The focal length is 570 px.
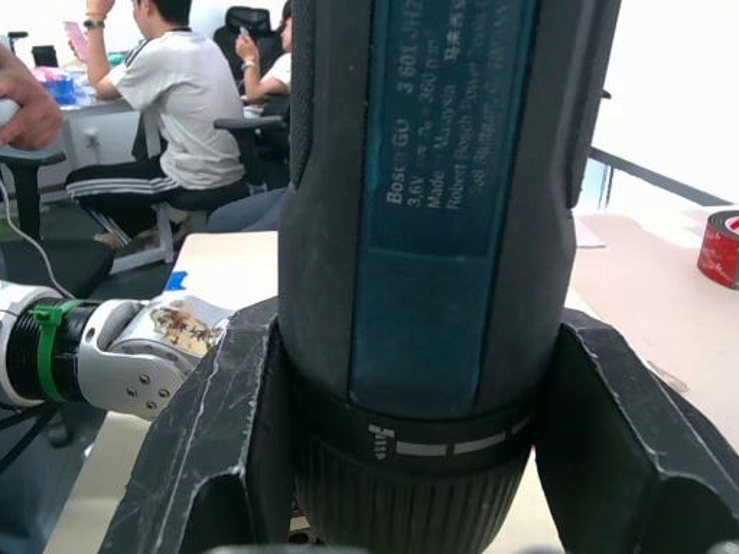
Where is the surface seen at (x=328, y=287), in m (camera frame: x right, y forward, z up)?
(-0.005, 0.066, -0.001)

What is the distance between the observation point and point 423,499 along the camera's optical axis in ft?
0.249

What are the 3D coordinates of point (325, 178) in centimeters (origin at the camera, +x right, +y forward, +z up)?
(-0.5, 6.2, 1.1)

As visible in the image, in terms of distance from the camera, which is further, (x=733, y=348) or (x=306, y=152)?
(x=733, y=348)

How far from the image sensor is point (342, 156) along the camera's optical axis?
60 mm

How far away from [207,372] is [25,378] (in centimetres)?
27.6

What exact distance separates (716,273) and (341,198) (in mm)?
584

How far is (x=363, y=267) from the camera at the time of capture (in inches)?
2.50

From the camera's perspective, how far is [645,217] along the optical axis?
2.334 ft

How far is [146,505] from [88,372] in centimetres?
25.6

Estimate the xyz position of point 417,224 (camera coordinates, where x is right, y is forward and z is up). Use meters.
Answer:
(0.005, 0.061, 0.006)

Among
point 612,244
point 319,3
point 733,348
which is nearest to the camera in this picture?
point 319,3

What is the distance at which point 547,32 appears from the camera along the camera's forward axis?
0.055 meters

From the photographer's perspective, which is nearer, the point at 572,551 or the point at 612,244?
the point at 572,551

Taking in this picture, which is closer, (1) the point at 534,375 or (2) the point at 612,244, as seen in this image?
(1) the point at 534,375

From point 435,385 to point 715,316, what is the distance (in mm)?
506

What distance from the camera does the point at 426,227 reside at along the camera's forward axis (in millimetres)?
61

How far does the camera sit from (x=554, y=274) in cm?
6.6

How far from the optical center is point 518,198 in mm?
60

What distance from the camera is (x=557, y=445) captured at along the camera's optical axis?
7.8cm

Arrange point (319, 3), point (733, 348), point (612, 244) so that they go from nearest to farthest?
point (319, 3)
point (733, 348)
point (612, 244)

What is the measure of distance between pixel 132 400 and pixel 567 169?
0.272 m

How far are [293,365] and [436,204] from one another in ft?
0.099
